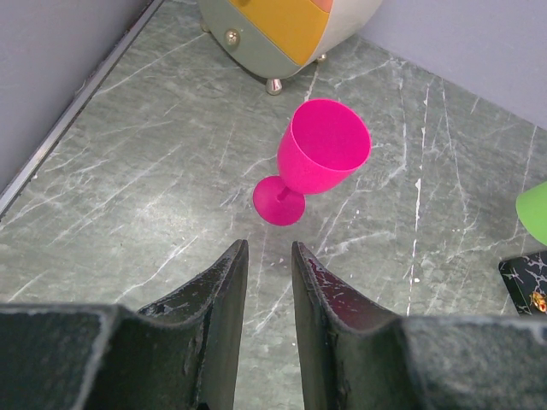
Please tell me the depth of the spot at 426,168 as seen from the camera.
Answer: 57.2 centimeters
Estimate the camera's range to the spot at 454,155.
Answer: 60.6 centimeters
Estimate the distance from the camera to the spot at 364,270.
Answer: 46.3 centimeters
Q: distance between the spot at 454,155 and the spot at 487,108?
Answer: 18.4 centimeters
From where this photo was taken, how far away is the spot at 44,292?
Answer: 34.6 centimeters
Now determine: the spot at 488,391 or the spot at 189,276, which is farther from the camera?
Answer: the spot at 189,276
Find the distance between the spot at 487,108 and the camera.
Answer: 69.2 centimeters
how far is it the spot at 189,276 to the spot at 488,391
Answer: 38.3 centimeters
